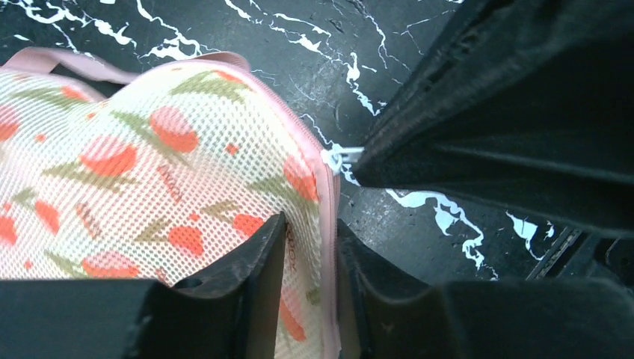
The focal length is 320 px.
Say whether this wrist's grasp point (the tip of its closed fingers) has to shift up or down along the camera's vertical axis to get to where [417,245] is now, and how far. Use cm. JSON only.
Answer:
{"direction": "down", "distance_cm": 2.8}

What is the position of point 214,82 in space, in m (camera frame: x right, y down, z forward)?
(-0.042, -0.044, 0.141)

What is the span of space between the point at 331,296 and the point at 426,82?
0.286ft

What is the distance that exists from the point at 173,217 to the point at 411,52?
197mm

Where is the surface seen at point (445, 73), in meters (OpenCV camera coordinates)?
(0.032, -0.026, 0.078)

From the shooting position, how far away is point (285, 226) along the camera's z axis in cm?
14.1

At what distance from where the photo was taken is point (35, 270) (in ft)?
0.618

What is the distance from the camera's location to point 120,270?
0.563ft

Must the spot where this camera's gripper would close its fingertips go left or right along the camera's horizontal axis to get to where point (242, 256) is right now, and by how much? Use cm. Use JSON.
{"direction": "left", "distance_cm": 1.8}

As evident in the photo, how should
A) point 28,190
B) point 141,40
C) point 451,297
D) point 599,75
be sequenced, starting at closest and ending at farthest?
point 451,297 → point 599,75 → point 28,190 → point 141,40

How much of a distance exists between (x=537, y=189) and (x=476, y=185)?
0.016m

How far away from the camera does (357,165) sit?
114 mm

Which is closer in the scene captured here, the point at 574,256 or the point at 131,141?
the point at 131,141

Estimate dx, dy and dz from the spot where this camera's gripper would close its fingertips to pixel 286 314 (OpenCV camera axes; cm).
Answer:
(-0.9, 4.3, 0.1)

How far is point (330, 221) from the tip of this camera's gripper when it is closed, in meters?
0.027

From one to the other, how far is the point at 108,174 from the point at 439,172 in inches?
6.10

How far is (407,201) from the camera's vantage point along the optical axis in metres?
0.240

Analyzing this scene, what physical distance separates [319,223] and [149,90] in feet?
0.342

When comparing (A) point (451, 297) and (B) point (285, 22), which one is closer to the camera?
(A) point (451, 297)

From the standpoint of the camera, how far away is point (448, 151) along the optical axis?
0.090 meters

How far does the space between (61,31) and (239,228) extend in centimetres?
21.5

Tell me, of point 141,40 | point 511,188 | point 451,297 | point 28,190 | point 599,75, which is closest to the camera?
point 451,297

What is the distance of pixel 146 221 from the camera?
0.165 metres

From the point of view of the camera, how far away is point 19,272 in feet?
0.624

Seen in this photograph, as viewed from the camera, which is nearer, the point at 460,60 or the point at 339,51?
the point at 460,60

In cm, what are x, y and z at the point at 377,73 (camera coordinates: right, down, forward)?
(4.9, -8.0, 23.7)

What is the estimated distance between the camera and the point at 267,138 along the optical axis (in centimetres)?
13.4
